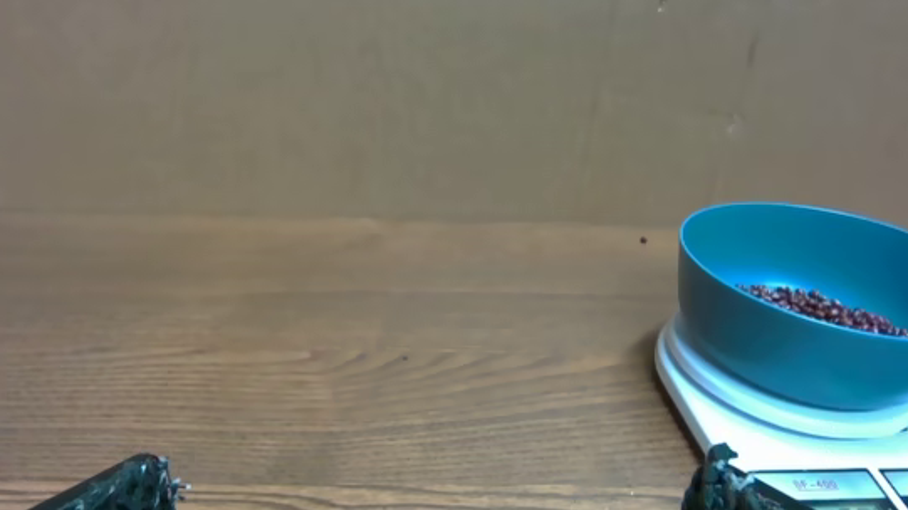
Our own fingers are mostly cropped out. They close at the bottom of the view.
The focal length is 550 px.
Comparing the scale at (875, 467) with the blue bowl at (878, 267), the fingertips are nearer to the scale.
